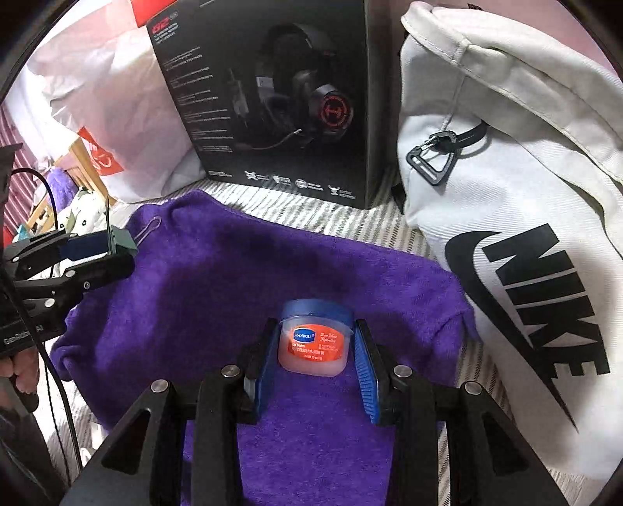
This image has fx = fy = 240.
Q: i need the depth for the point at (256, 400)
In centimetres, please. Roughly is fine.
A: Somewhere near 6 centimetres.
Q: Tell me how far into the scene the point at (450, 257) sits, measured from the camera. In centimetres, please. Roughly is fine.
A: Roughly 13 centimetres.
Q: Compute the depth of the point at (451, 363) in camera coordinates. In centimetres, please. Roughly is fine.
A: 11 centimetres, roughly.
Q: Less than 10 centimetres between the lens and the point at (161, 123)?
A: No
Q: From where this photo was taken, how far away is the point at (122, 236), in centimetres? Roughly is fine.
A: Close to 14 centimetres.
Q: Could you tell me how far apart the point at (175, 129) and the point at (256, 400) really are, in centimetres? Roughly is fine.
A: Approximately 29 centimetres.
